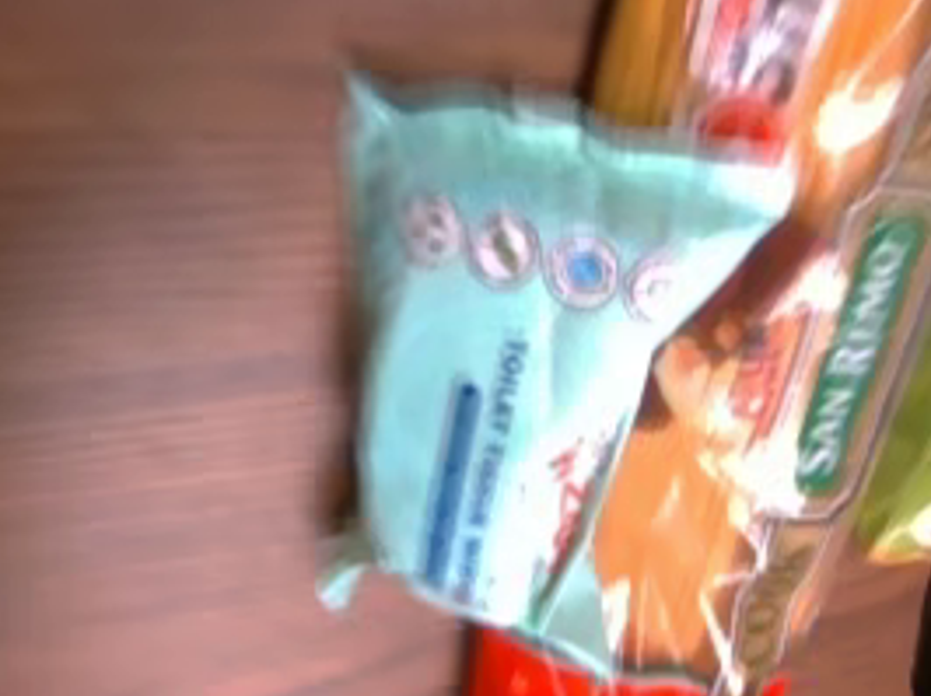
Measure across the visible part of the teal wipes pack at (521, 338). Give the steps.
Physical size ≈ 10.6 cm
Opposite edges: (454, 608), (578, 110)
Size in the image = √((578 − 454)² + (608 − 110)²) = 513 px
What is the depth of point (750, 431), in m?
0.24
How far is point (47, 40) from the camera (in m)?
0.21
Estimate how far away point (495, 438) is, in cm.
22.0
